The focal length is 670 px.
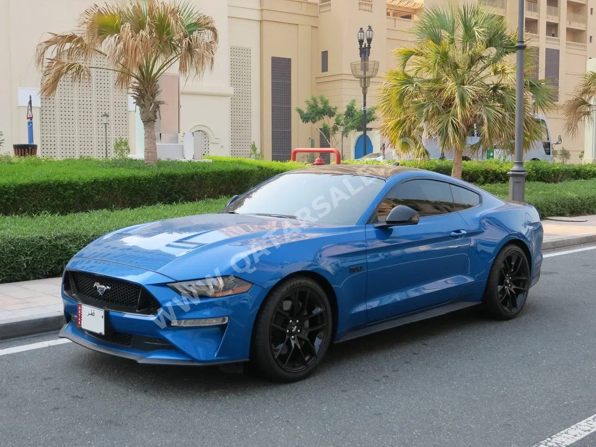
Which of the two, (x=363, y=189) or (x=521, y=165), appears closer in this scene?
(x=363, y=189)

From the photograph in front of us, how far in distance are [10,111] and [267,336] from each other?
34512 millimetres

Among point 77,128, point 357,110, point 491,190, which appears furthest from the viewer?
point 357,110

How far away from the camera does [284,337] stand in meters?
4.47

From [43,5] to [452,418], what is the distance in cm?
3622

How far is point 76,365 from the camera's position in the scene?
490cm

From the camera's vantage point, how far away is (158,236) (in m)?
4.86

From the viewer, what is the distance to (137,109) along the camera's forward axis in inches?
1308

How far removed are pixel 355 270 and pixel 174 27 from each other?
11214 millimetres

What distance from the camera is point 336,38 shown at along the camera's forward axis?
2194 inches

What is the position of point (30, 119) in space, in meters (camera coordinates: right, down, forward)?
(-13.44, -5.24, 33.84)

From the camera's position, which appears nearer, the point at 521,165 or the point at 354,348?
the point at 354,348

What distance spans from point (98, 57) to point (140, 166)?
1848 centimetres

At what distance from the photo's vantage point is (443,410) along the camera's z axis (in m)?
4.11

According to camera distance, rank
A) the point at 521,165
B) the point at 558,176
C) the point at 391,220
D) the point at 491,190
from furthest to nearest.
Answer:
the point at 558,176
the point at 491,190
the point at 521,165
the point at 391,220

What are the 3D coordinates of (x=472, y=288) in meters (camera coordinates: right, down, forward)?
(1.53, 0.58, 5.93)

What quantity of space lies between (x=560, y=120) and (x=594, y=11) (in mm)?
12229

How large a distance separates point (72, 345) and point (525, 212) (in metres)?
4.43

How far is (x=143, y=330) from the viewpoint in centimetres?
414

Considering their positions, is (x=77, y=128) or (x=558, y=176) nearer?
(x=558, y=176)

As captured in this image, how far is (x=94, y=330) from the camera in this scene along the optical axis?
4375mm

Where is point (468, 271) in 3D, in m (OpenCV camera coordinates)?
(1.48, 0.42, 5.86)

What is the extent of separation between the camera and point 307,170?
6031mm
